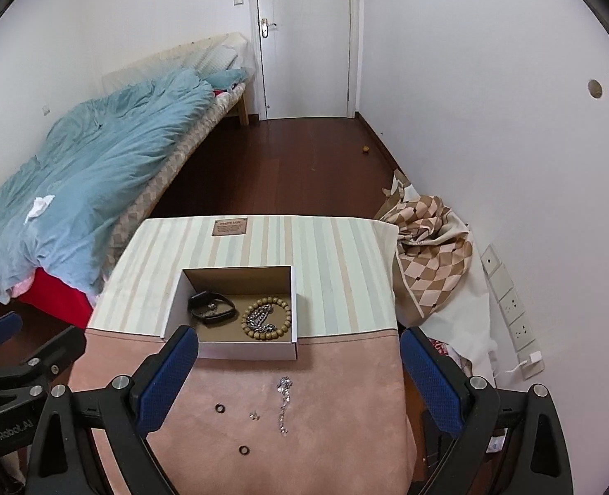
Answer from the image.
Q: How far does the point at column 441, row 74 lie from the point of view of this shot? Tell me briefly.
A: Estimated at 76.6cm.
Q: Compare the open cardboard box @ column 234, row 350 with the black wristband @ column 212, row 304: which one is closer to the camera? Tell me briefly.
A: Should be the open cardboard box.
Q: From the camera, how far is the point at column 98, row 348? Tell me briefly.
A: About 32.3cm from the camera.
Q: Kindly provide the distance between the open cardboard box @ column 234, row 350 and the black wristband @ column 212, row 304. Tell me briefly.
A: Estimated: 11.3cm.
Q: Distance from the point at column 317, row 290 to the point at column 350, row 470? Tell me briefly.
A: approx 28.8cm
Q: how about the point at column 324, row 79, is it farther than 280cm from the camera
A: no
